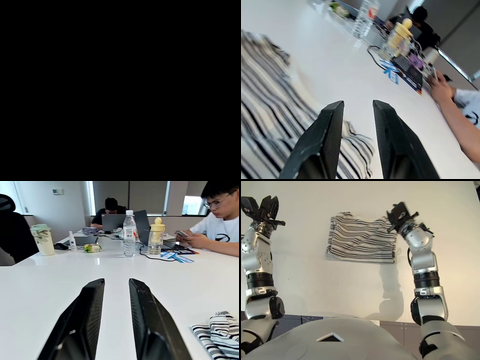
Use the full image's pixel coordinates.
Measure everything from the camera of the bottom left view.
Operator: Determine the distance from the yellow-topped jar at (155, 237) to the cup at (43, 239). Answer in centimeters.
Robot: About 60.2 centimeters apart.
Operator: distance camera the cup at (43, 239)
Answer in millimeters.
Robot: The camera is 589 millimeters from the cup at (43, 239).
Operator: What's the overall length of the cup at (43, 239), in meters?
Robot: I make the cup at (43, 239) about 0.166 meters.
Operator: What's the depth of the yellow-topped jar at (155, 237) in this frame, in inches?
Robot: Close to 25.3 inches.
